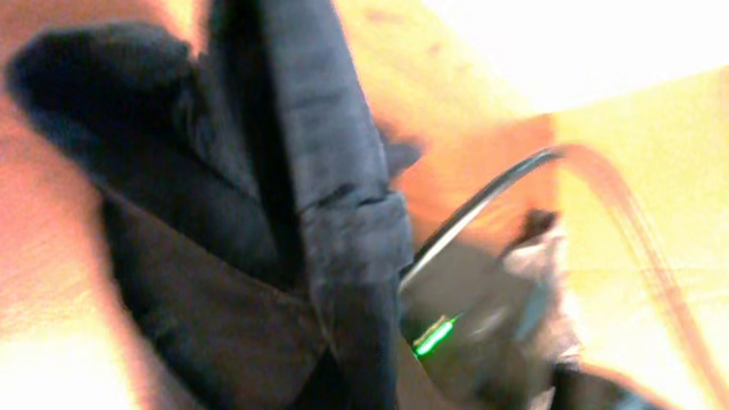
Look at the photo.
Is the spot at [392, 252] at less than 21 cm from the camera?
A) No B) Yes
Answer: B
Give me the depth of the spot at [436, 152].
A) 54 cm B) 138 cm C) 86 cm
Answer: A
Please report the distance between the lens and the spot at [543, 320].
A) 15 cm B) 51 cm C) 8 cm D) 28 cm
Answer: A
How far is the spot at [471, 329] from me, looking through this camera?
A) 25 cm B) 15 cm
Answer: B
